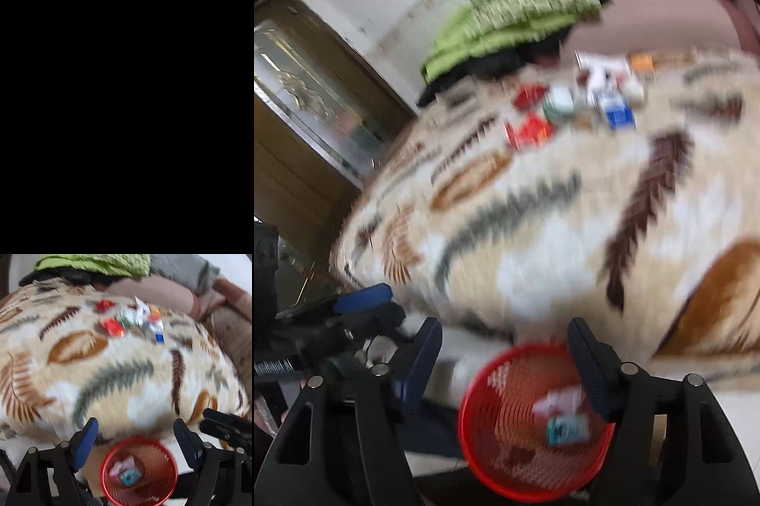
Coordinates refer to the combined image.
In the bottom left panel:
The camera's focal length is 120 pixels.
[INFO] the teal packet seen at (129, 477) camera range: 33.9 cm
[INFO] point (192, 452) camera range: 6.6 cm
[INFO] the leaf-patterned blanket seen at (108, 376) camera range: 24.6 cm
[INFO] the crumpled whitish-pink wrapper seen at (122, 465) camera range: 35.4 cm
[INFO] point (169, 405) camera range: 26.0 cm
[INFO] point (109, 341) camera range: 30.9 cm
